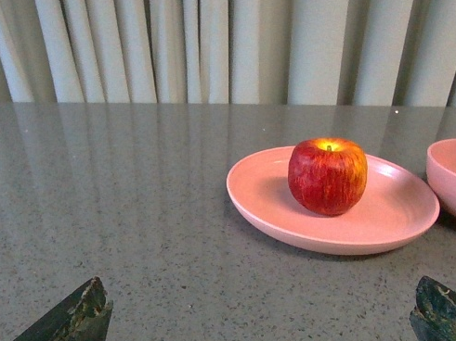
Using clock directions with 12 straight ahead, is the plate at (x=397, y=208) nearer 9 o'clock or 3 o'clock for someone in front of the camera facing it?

9 o'clock.

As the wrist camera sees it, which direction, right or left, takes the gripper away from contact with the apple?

Left.

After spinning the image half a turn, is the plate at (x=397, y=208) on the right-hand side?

No.

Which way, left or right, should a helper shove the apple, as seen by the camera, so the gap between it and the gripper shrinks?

Left.

